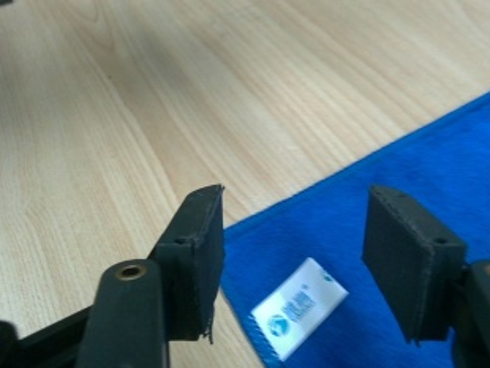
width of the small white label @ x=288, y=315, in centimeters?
2.1 cm

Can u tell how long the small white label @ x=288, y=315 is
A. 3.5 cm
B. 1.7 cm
A.

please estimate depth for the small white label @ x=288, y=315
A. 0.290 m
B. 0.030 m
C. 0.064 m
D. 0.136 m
D.

